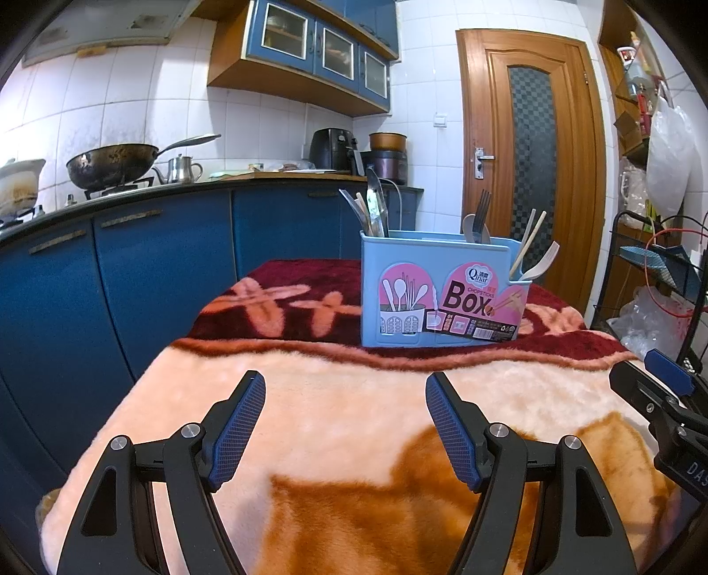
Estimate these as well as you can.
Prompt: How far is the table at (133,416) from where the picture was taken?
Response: 0.153 m

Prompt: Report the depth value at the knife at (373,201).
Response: 0.262 m

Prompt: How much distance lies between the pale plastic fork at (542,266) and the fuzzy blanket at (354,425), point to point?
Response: 0.252 m

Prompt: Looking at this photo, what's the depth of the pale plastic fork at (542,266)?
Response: 0.243 m

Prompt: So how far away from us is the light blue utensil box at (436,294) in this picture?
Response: 0.246 m

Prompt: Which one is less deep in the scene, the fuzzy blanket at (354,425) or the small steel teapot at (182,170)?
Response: The fuzzy blanket

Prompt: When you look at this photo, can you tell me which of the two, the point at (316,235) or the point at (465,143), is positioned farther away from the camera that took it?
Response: The point at (465,143)

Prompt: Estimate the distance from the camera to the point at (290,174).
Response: 0.739 m

